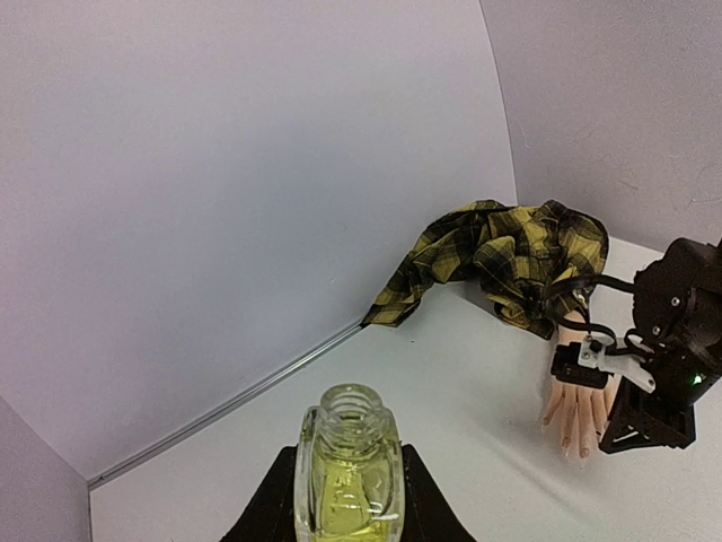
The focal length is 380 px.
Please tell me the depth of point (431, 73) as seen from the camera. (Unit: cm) 67.5 centimetres
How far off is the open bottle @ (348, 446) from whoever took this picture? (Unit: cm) 8.2 centimetres
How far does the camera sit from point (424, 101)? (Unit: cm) 68.5 centimetres
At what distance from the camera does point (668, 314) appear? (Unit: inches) 7.4 inches
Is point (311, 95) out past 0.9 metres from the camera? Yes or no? No
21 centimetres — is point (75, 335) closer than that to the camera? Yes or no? No
